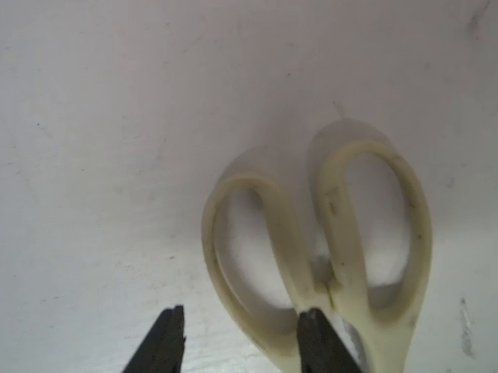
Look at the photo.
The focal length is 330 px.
The cream-handled shears seen at x=346, y=239 sideways from the fingers: how far? Answer in cm. Format: JSON Use signs: + is right.

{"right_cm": 3.9}

Along the viewing direction, how far away is the cream-handled shears seen at x=346, y=239? Answer in cm. Format: JSON

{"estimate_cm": 11.5}

